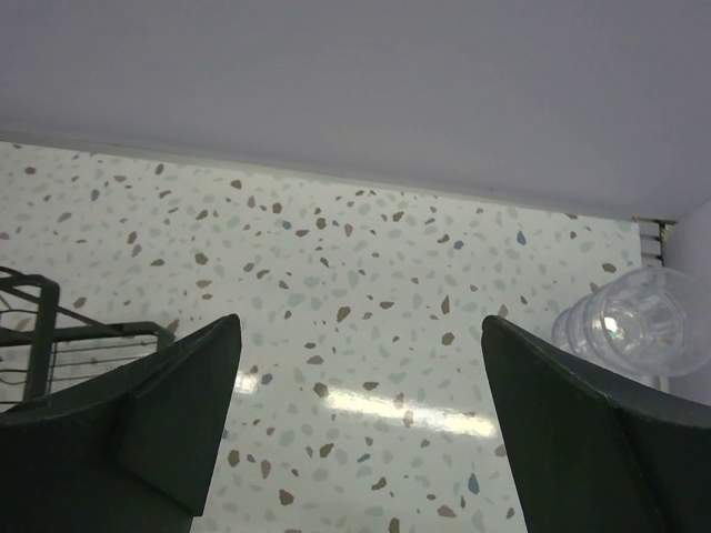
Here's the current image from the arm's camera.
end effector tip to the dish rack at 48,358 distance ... 30.6 centimetres.
